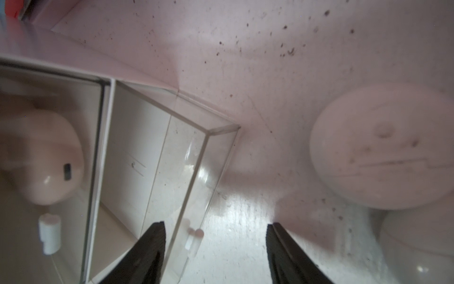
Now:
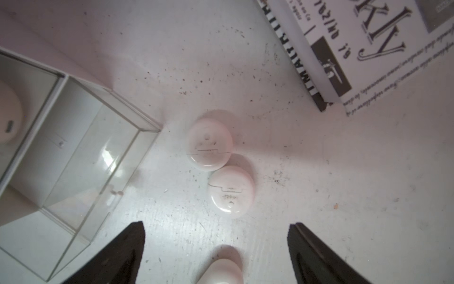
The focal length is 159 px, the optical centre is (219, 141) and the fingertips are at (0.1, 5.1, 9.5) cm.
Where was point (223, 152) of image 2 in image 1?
[446, 164]
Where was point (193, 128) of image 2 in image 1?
[328, 116]
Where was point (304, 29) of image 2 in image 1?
out of view
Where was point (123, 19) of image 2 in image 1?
out of view
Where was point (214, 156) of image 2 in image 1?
[416, 176]
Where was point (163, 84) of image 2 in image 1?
[247, 52]
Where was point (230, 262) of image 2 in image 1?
out of view
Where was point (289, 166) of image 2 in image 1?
out of view
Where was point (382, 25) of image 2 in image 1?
out of view
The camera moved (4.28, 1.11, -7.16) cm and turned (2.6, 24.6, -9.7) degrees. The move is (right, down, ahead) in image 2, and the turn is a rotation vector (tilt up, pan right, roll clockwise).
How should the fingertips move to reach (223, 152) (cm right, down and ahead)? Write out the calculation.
Match in image 1: (446, 164)
Lens distortion: small
Without the rotation = (446, 164) rotated by (-2.6, -24.6, 9.7) degrees = (309, 184)
Shift in x = 309 - 223 = 86 px
Pixels from centre = 309 - 219 = 90 px
Depth = (focal length × move right - pixels from centre × move ahead) / shift = (159 × 4.28 - 90 × (-7.16)) / 86 = (680.52 - (-644.4)) / 86 = 1324.92 / 86 = 15.4 cm
Right of the camera = (x - centre x) × depth / focal length = (223 - 219) × 15.4 / 159 = 0.4 cm
Down from the camera = (y - centre y) × depth / focal length = (152 - 141) × 15.4 / 159 = 1.1 cm
Offset = (right, down, depth) - fingertips = (0.4, 1.1, 15.4) - (0.1, 5.1, 9.5) = (0.3, -4.0, 5.9) cm
Between the fingers? no
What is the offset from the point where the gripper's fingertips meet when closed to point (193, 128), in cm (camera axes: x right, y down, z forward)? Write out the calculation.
Match in image 1: (328, 116)
Lens distortion: small
Without the rotation = (328, 116) rotated by (-2.6, -24.6, 9.7) degrees = (248, 137)
Shift in x = 248 - 193 = 55 px
Pixels from centre = 248 - 219 = 29 px
Depth = (focal length × move right - pixels from centre × move ahead) / shift = (159 × 4.28 - 29 × (-7.16)) / 55 = (680.52 - (-207.64)) / 55 = 888.16 / 55 = 16.1 cm
Right of the camera = (x - centre x) × depth / focal length = (193 - 219) × 16.1 / 159 = -2.6 cm
Down from the camera = (y - centre y) × depth / focal length = (128 - 141) × 16.1 / 159 = -1.3 cm
Offset = (right, down, depth) - fingertips = (-2.6, -1.3, 16.1) - (0.1, 5.1, 9.5) = (-2.7, -6.4, 6.6) cm
Between the fingers? no
